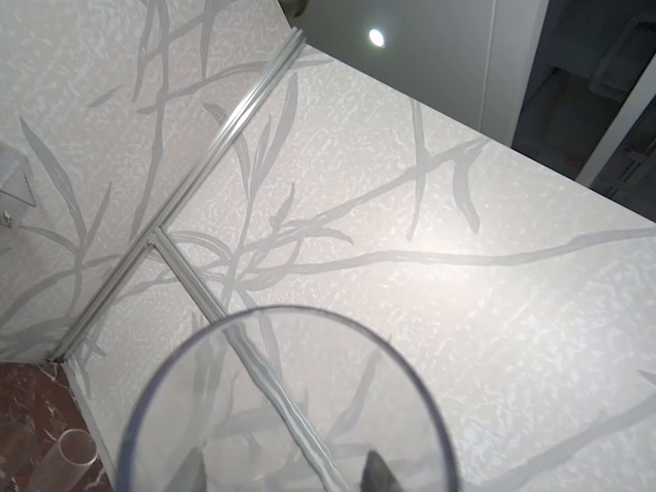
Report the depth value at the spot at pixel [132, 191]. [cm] ~72.8 cm
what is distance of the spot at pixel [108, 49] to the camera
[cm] ~56.0 cm
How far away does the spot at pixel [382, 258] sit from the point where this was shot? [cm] ~64.4 cm
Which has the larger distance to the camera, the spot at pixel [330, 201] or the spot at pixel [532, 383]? the spot at pixel [330, 201]
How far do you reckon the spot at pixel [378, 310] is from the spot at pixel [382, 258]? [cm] ~8.9 cm
